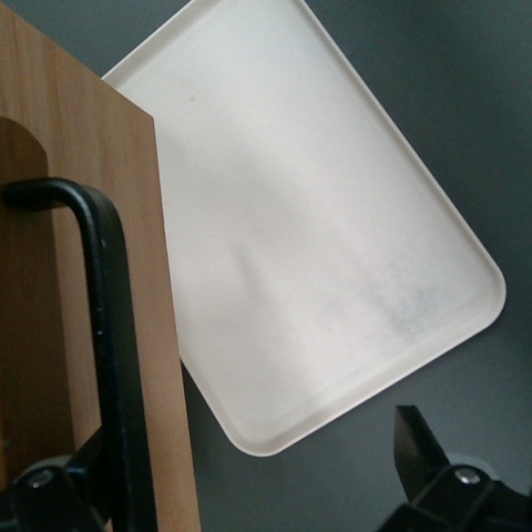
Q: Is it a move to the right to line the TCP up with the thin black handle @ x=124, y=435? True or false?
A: false
